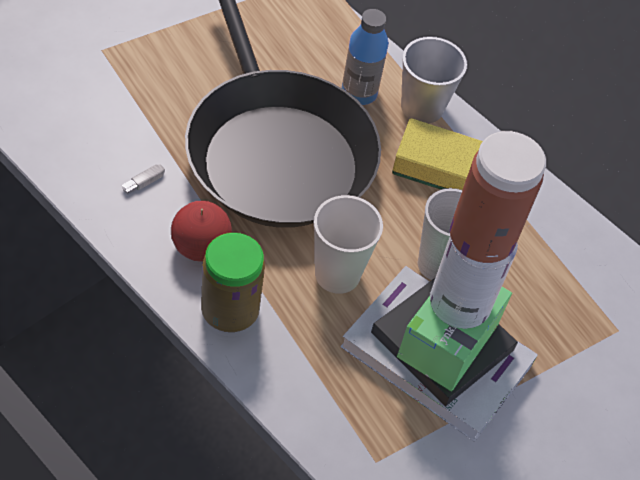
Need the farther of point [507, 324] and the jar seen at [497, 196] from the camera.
point [507, 324]

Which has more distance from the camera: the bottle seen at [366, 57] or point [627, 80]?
point [627, 80]

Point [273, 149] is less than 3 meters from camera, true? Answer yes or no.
yes

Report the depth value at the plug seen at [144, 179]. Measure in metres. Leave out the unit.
1.41

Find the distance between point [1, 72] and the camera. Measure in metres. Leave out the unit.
1.50

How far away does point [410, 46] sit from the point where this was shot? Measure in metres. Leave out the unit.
1.48

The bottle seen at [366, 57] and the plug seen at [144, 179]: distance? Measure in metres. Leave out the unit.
0.32

